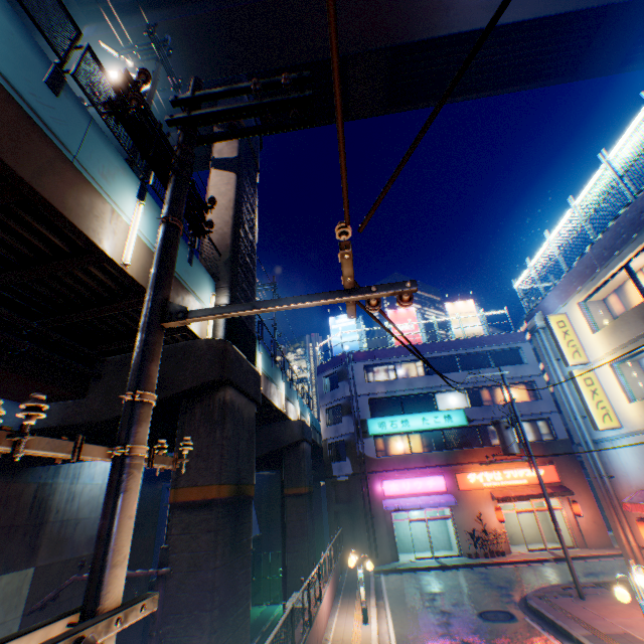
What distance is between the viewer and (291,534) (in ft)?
64.8

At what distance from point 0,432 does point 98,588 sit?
1105mm

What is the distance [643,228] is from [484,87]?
14665 mm

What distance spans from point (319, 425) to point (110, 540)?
121ft

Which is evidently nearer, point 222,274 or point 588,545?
point 222,274

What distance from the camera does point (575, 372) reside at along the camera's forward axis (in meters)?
14.2

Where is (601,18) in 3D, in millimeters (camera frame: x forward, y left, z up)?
(17297, -15000, 16297)

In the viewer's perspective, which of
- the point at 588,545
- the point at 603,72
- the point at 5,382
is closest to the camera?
the point at 5,382

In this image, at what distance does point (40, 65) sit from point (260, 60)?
1412 cm

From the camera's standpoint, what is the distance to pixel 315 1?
14555 millimetres

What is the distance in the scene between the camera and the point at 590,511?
72.2ft

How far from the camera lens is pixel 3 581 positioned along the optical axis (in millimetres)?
11656

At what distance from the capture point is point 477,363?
2820 cm

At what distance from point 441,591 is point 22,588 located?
18146mm

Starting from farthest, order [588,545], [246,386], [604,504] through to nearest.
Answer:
[588,545]
[604,504]
[246,386]

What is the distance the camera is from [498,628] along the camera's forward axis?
38.3 feet

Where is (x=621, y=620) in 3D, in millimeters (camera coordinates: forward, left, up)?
(10961, -10190, -10156)

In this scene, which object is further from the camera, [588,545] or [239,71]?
[588,545]

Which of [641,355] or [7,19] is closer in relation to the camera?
[7,19]

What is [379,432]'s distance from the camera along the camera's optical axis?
85.1 ft

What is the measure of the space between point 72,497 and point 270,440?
34.8 ft

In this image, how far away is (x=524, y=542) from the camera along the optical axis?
79.9 feet

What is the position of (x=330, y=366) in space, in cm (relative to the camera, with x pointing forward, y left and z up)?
(3034, -81, -422)
